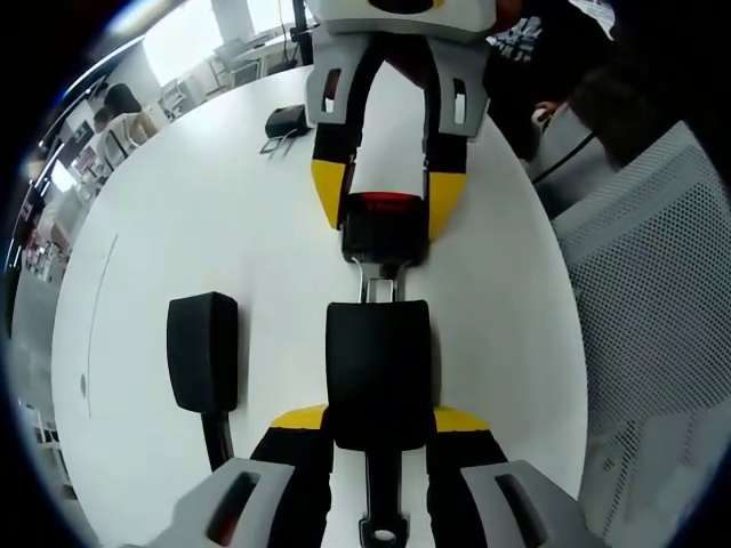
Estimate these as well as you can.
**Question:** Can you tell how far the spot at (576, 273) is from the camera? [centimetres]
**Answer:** 15.1

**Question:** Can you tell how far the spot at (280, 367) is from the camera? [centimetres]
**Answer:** 13.5

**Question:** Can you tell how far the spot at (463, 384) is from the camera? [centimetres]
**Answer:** 12.5

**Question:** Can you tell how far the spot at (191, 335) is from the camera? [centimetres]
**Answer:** 11.5

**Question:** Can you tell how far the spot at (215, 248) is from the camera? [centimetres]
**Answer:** 17.0

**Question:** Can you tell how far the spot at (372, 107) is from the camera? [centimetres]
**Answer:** 22.8

